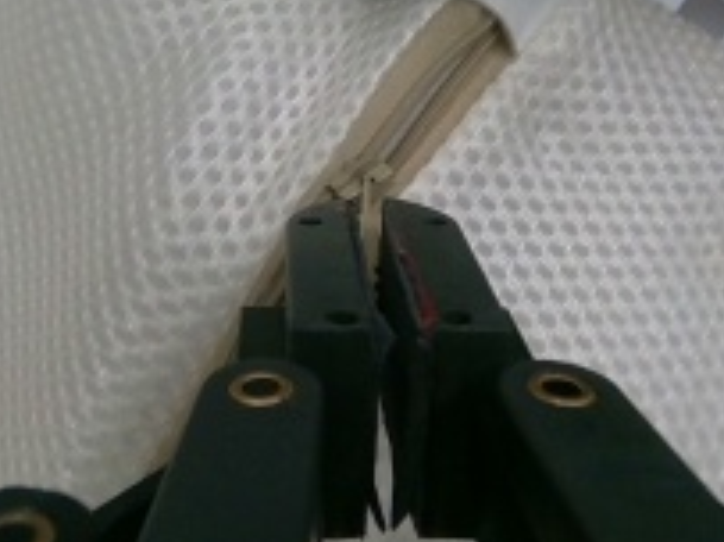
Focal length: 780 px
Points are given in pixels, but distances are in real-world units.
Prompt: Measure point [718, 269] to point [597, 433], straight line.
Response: 10.5 centimetres.

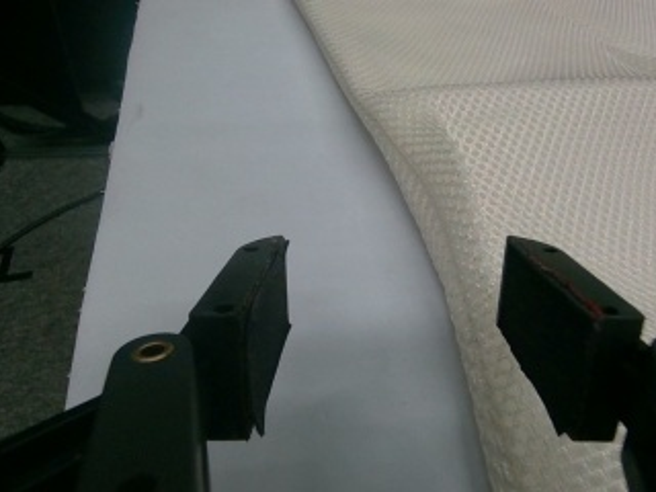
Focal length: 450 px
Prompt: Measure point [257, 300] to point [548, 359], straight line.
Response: 5.5 centimetres.

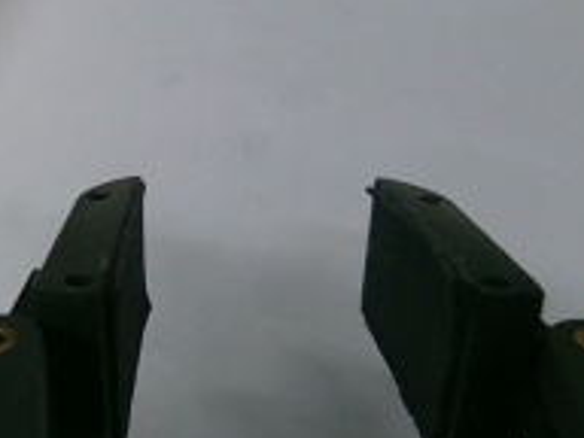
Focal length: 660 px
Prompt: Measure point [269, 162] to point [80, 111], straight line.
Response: 5.1 centimetres.

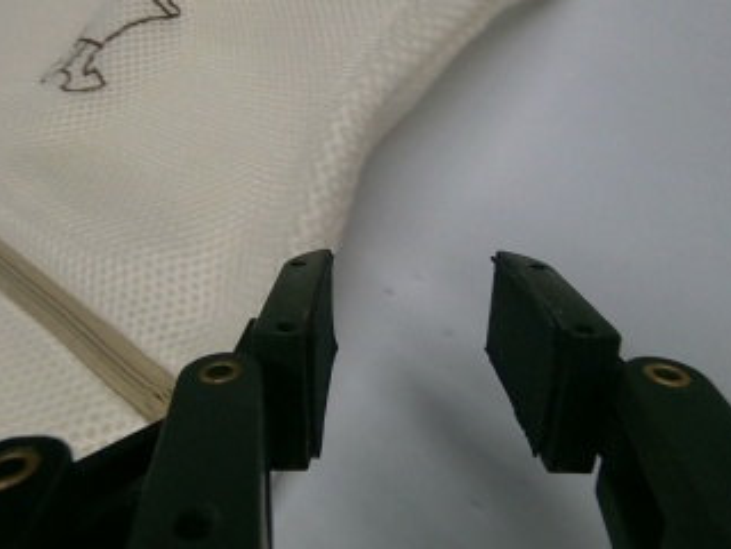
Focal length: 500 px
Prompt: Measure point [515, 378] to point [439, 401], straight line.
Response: 4.7 centimetres.

